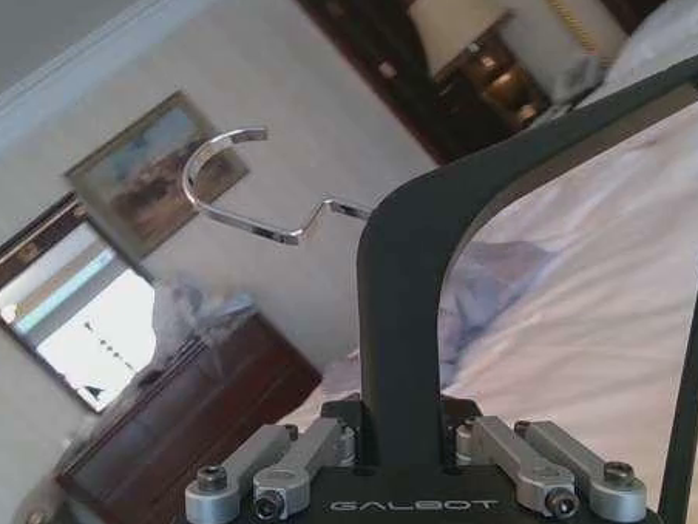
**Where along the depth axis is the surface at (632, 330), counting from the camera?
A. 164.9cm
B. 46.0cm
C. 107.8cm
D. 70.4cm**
D.

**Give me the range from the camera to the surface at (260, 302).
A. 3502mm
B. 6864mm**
A.

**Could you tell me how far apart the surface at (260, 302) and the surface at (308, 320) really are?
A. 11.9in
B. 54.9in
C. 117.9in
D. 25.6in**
A.

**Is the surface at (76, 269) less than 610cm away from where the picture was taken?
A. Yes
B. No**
A.

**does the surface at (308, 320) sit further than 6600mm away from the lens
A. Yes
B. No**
B.

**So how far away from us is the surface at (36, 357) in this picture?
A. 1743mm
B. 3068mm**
B.

